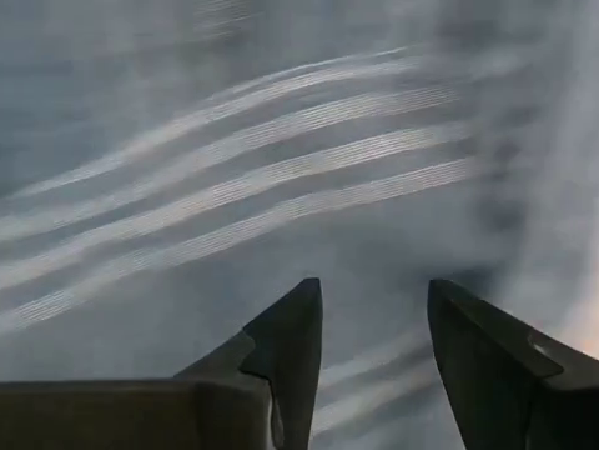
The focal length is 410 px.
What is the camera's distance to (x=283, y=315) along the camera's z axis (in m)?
0.082

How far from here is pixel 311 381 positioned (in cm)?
8.9

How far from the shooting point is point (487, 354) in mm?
69

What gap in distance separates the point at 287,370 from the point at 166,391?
0.113ft

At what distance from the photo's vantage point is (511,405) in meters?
0.061

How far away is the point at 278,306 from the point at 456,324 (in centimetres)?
3.8

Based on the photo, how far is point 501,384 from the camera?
64 mm

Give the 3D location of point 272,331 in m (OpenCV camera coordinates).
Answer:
(-0.005, 0.020, 0.075)

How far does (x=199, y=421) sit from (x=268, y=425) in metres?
0.023

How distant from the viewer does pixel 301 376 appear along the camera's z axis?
0.078 metres

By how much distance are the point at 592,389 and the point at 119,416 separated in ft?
0.167

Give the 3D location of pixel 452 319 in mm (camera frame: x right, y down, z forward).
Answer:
(33, 20, 84)

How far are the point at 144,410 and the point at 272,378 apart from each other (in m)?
0.026

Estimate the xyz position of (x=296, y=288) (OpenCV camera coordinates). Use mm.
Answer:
(-1, 16, 100)

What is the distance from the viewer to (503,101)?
169 millimetres

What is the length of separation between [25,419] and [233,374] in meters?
0.027

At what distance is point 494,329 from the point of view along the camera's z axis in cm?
7.1

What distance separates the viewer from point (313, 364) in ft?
0.299
